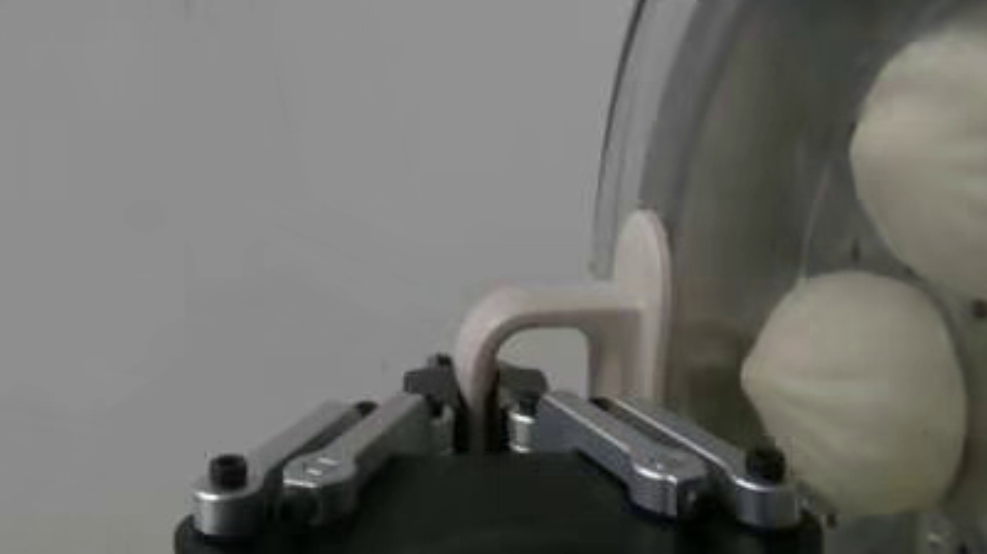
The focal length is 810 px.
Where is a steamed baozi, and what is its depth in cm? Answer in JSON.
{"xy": [855, 392], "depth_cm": 23.7}
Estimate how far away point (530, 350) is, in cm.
52.3
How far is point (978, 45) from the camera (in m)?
0.186
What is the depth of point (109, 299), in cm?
50.8
